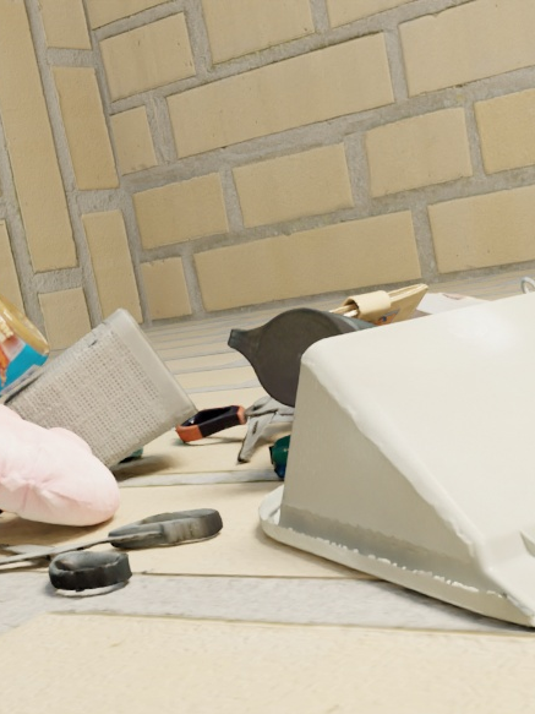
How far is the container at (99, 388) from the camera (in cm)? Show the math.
Edges: (12, 411), (135, 320)
Physical size ≈ 11.2 cm
Size in the image = √((135 - 12)² + (411 - 320)²) = 153 px
Focal length ≈ 1120 px
Depth = focal length × physical size / size in the image = 1120 × 11.2 / 153 = 82.0 cm
